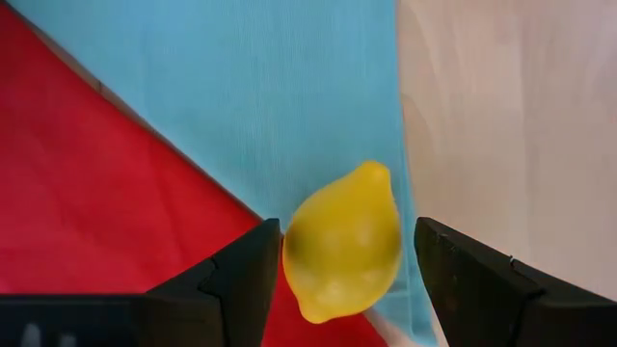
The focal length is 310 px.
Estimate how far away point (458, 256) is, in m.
0.07
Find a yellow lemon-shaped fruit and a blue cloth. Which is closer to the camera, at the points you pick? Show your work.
Yellow lemon-shaped fruit: pixel (341, 241), depth ≈ 10.2 cm
Blue cloth: pixel (257, 78), depth ≈ 13.2 cm
Comparison: 10.2 < 13.2
Closer to the camera: yellow lemon-shaped fruit
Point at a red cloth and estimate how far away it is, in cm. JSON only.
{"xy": [117, 216], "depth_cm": 14.8}
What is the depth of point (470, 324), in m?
0.06
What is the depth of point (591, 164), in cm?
12.7
